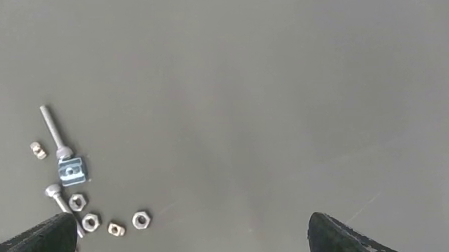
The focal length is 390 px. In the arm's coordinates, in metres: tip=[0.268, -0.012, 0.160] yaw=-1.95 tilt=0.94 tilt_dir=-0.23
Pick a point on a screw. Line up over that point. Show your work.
Screw: at (64, 153)
Spot straight below the gripper: (231, 203)
Gap right in the picture ≈ -0.132 m
Gap up in the picture ≈ 0.039 m
Picture right, in the arm's axes = (cos(yaw), sin(yaw)) = (cos(-1.95), sin(-1.95)) = (-0.370, -0.929)
Picture up, in the arm's axes = (-sin(yaw), cos(yaw)) = (0.929, -0.370)
Move = gap right × picture right + gap up × picture up = -0.132 × (-0.370, -0.929) + 0.039 × (0.929, -0.370) = (0.085, 0.108) m
Goal = tip + move = (0.268, -0.012) + (0.085, 0.108) = (0.353, 0.096) m
Length of the move = √(0.085² + 0.108²) = 0.137 m
Lined up to begin with (within 0.02 m)? 0.137 ≥ 0.02, so no
